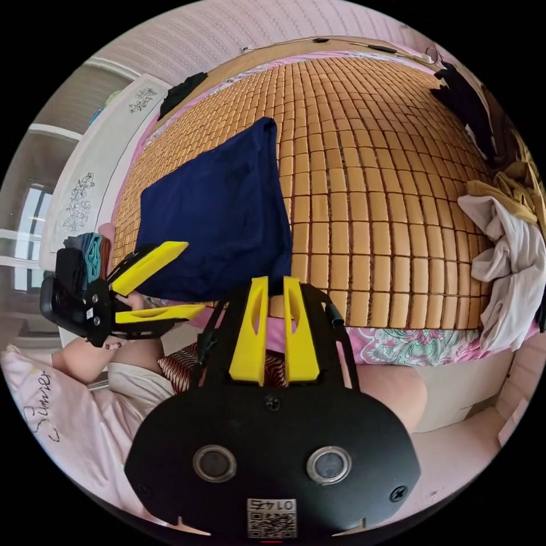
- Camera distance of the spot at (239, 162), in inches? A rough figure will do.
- about 10 inches
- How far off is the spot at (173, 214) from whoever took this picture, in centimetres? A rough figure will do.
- about 34 centimetres
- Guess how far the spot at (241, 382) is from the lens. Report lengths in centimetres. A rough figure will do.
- about 6 centimetres
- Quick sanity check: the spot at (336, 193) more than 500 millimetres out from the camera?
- no
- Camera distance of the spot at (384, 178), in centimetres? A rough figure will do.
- about 17 centimetres
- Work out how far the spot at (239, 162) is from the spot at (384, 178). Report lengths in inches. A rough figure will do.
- about 10 inches
